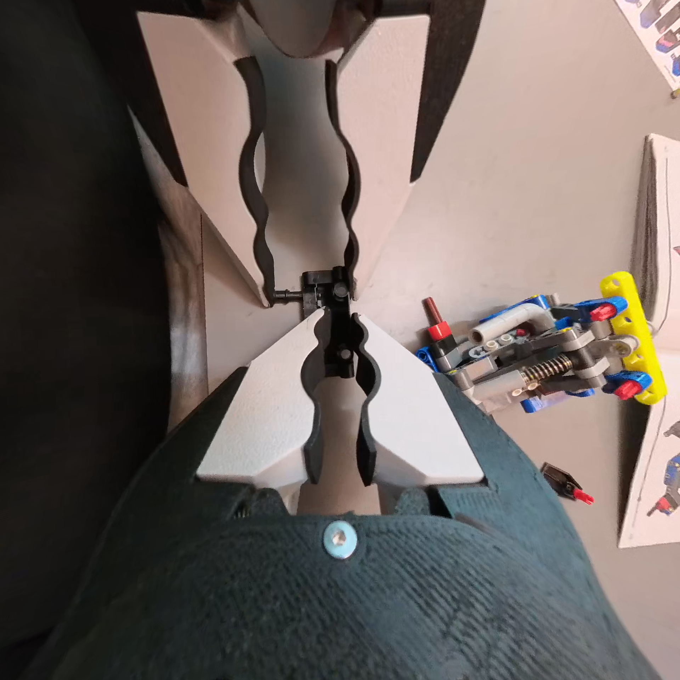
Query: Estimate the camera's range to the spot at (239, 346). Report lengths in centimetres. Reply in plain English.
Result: Relative to the camera, the spot at (239, 346) sits at a depth of 15.1 cm.
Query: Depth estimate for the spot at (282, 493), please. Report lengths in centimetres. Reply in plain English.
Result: The estimated depth of the spot at (282, 493) from the camera is 7.2 cm.
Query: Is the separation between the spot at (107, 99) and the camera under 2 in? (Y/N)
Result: N
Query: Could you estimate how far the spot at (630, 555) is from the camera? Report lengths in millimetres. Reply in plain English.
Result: Seen from the camera, the spot at (630, 555) lies at a depth of 187 mm.
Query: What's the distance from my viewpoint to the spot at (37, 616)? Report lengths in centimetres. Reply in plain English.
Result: Along the camera's viewing axis, the spot at (37, 616) is 12.1 cm out.
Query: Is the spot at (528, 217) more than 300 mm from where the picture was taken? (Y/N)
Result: N
